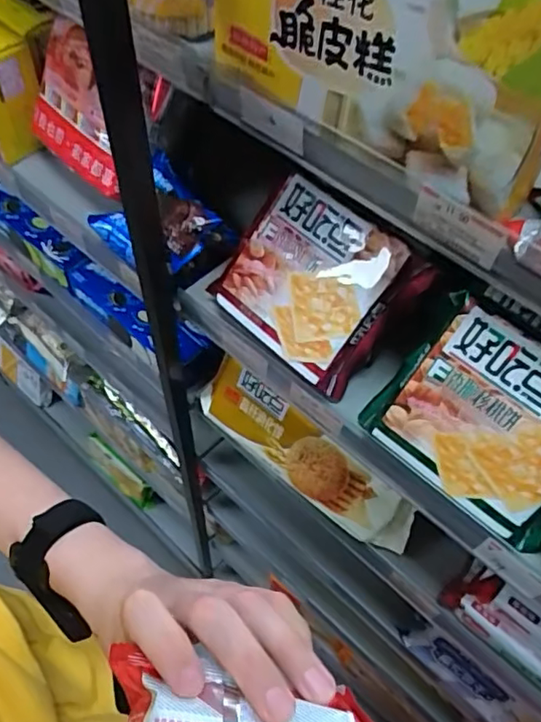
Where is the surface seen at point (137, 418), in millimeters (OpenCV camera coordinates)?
(-243, 111, 1033)

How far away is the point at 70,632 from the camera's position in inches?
15.26

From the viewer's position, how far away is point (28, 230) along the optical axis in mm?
782

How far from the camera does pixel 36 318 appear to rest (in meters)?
1.085

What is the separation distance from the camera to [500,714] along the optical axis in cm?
62.5

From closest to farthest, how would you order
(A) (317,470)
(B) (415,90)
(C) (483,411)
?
(B) (415,90), (C) (483,411), (A) (317,470)

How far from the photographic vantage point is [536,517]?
41.2cm

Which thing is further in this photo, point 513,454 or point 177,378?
point 177,378

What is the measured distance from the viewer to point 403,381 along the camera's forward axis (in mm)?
449

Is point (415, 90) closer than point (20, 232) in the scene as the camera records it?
Yes

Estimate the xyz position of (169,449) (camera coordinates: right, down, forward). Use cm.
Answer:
(-18.3, 16.4, 101.5)

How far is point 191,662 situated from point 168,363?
464 mm

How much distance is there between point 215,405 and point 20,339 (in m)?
0.897

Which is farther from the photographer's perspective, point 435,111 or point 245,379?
point 245,379

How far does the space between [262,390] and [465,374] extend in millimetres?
235

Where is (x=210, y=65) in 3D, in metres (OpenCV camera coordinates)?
(-0.044, -0.190, 0.436)

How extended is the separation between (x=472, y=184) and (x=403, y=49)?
74 millimetres

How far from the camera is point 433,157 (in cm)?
35.1

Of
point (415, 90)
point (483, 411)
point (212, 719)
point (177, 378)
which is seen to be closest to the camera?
point (212, 719)

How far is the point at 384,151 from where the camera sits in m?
0.369

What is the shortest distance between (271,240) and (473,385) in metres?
0.198

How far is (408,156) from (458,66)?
54 millimetres

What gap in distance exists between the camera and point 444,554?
585mm
